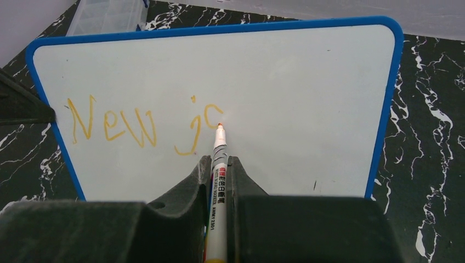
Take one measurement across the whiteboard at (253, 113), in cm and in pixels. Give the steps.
Physical size ≈ 28.9 cm
Edges: (53, 124), (388, 106)
Size in the image = √((388 - 53)² + (124 - 106)²) = 335 px
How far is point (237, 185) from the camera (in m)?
0.10
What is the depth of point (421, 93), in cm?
35.6
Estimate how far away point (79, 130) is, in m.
0.21
